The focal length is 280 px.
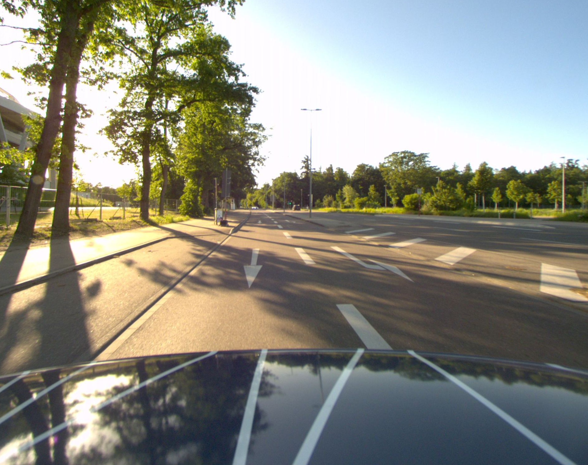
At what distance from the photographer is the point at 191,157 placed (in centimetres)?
3049

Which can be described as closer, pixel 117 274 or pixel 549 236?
pixel 117 274

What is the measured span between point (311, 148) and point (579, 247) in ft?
79.0

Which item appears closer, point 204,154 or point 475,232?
point 475,232

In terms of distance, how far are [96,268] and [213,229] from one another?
10.1 m

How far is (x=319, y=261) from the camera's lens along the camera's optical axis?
8613 millimetres

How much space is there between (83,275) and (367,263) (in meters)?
7.17

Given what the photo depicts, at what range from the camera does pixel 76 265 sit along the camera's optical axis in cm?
666

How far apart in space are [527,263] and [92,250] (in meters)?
12.7

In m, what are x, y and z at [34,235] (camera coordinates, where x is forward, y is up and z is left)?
(9.51, -0.15, 9.53)

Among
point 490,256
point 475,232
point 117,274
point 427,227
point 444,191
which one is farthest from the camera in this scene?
point 444,191

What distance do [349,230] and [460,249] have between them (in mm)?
7506

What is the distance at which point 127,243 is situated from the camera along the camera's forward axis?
34.5 ft

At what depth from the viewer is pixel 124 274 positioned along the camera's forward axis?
6.50 meters

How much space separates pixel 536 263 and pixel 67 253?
1323 cm

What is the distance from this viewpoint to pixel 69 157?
368 inches

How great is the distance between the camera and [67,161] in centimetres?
1160

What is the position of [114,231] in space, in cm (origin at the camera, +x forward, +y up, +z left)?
(1382, 2, 929)

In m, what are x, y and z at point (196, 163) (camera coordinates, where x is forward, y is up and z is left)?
(30.64, 7.74, 11.13)

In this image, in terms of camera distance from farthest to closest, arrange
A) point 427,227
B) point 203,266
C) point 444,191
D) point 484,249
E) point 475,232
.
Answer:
point 444,191, point 427,227, point 475,232, point 484,249, point 203,266

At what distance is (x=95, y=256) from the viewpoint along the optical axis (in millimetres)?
7839

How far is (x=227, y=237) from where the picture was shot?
14444 mm

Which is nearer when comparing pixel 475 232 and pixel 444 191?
pixel 475 232
